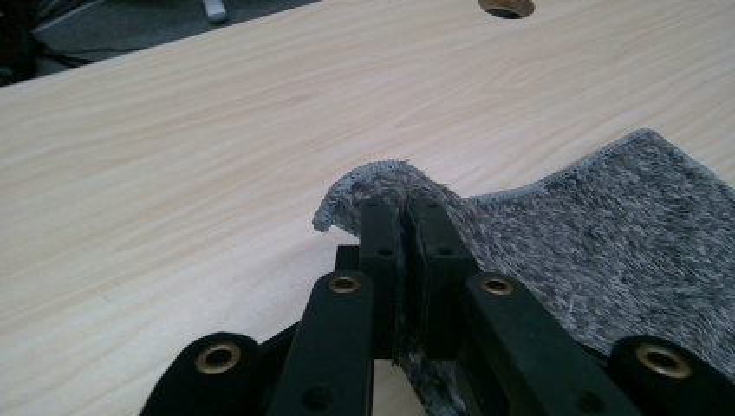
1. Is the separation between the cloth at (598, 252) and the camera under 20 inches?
yes
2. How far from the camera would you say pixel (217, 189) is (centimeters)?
22.3 centimeters
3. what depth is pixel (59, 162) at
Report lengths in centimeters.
23.3 centimeters
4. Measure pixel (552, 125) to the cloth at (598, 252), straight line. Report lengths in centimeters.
10.0 centimeters
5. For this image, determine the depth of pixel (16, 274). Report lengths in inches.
7.6 inches
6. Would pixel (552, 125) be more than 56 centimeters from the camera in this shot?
no
